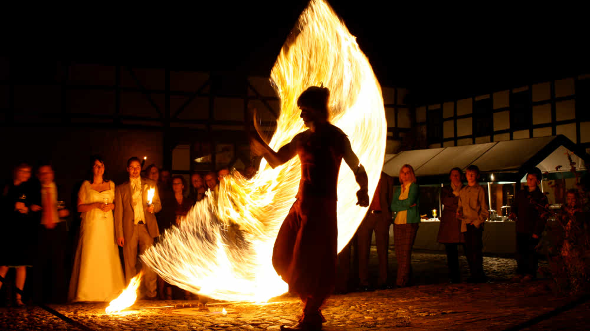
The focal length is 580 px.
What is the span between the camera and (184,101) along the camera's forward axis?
2044cm

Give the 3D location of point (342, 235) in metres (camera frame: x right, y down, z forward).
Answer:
(0.62, 0.92, 7.59)

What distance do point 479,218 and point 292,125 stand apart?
3.42m

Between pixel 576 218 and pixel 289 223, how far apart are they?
167 inches

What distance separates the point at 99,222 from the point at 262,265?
275 cm

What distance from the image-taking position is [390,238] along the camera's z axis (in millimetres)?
22438

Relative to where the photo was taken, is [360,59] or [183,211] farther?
[183,211]

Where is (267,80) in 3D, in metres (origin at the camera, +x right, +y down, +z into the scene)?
(-1.03, -3.21, 21.86)

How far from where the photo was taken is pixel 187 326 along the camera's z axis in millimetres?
5742

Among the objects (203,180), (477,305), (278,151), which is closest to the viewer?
(278,151)

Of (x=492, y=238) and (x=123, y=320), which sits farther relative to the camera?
(x=492, y=238)

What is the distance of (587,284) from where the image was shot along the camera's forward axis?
702 centimetres

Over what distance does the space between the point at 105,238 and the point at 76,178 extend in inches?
419

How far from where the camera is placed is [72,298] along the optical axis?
8.03m

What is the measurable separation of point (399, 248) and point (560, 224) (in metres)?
2.46

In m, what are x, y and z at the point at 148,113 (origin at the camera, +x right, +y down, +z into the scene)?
(-4.97, -1.78, 19.78)

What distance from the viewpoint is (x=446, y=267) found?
13117 millimetres

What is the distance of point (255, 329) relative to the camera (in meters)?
5.45

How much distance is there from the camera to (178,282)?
768cm

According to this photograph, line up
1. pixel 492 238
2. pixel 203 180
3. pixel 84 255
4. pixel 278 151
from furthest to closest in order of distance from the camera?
pixel 492 238, pixel 203 180, pixel 84 255, pixel 278 151

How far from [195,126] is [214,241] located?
12884 millimetres

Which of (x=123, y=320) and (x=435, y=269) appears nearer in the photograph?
(x=123, y=320)

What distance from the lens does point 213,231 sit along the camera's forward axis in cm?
845
